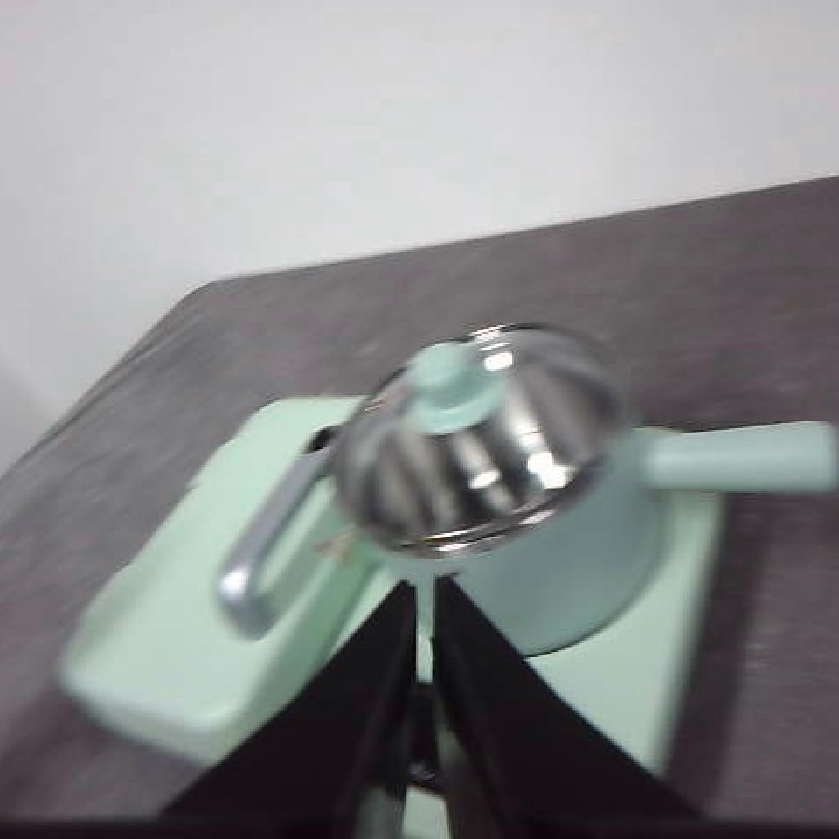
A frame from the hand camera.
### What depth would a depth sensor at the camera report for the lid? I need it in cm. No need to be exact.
Approx. 37 centimeters

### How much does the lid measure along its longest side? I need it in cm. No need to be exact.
Approx. 15 centimeters

